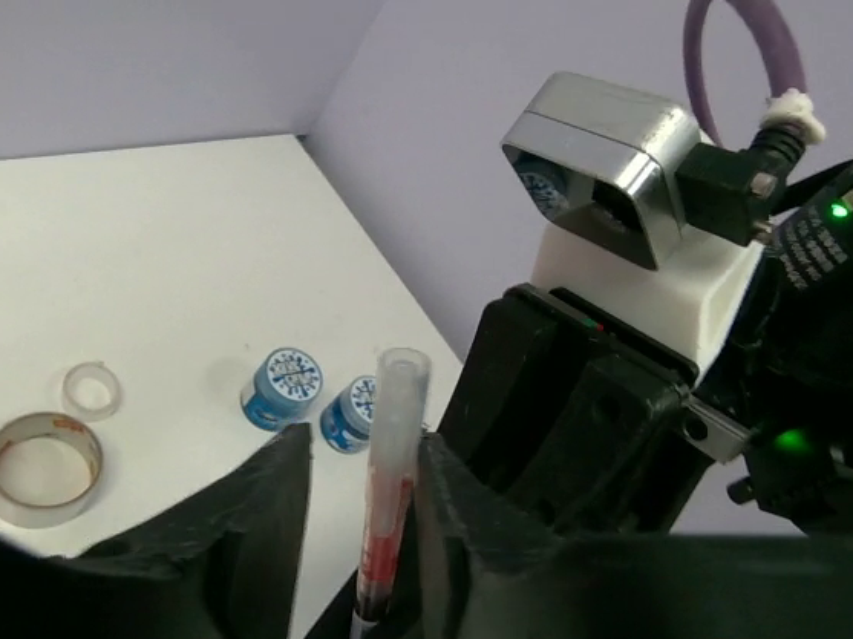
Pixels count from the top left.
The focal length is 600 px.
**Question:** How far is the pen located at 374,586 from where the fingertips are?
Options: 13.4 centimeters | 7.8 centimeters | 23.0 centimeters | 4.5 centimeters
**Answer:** 4.5 centimeters

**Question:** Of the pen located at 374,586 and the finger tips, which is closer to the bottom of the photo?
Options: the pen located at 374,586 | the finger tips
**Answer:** the pen located at 374,586

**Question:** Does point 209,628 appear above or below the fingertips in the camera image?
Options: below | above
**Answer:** below

